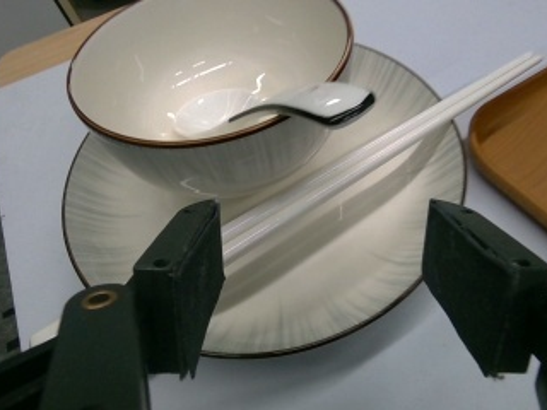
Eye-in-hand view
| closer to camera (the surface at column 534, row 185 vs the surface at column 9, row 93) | The surface at column 534, row 185 |
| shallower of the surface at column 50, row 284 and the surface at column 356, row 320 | The surface at column 356, row 320 |
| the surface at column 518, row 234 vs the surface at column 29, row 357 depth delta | 3.9 in |
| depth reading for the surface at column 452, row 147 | 6.2 in |
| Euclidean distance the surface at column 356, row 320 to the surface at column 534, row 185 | 4.6 in |
